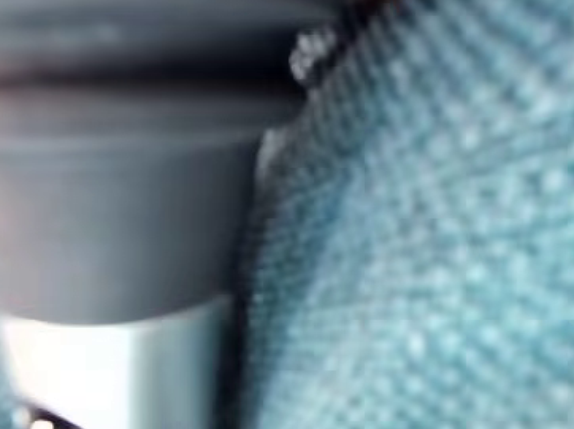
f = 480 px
Q: What's the range from the camera to pixel (26,179)?
A: Somewhere near 7.5 cm.
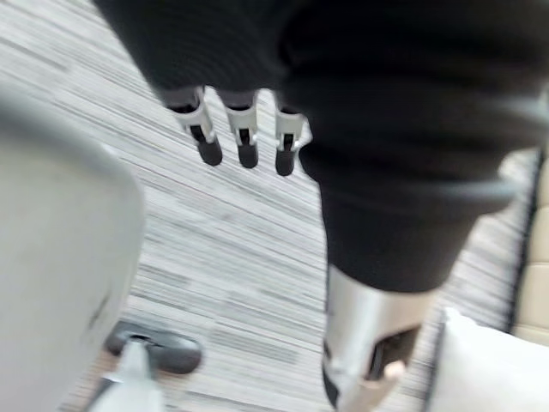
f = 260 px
Q: What's the range from the camera to pixel (223,52)?
A: Somewhere near 6.1 cm.
